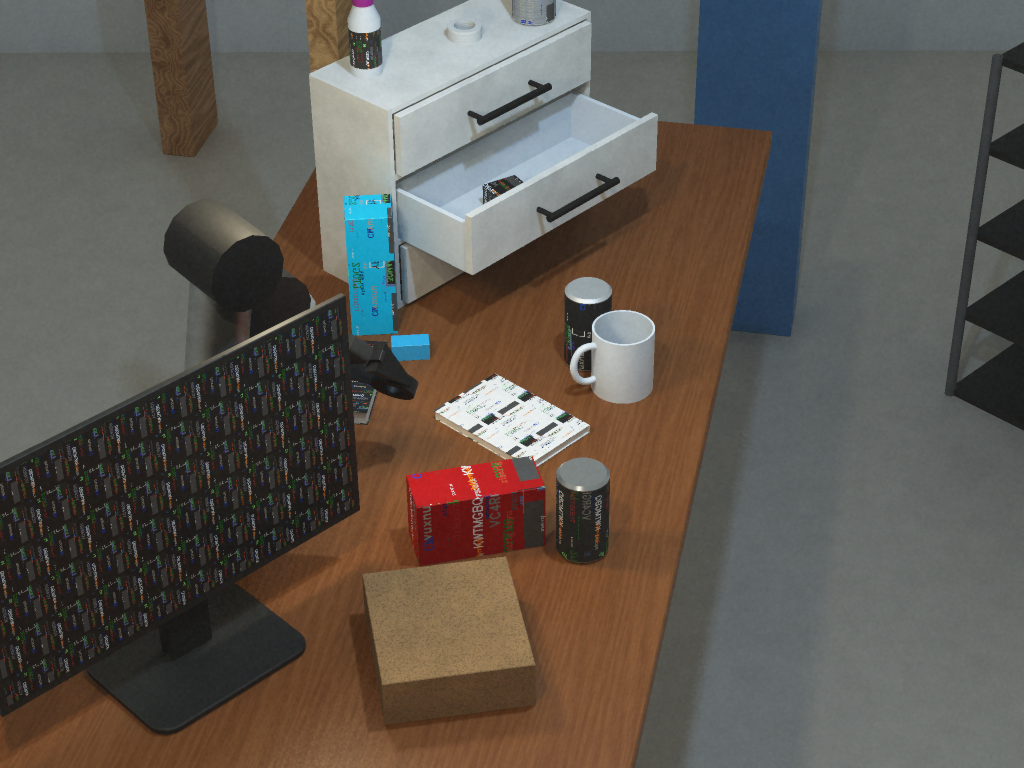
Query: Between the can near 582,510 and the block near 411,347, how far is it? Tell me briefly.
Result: ~0.51 meters
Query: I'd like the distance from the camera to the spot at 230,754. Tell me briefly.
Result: Its depth is about 2.27 meters.
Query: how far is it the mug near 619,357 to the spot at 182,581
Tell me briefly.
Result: About 0.73 meters.
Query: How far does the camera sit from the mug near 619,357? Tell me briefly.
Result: 2.76 meters from the camera.
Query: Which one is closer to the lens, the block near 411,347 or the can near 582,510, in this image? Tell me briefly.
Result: Should be the can.
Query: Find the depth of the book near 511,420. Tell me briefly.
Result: 2.76 meters or so.
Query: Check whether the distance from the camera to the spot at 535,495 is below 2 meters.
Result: No.
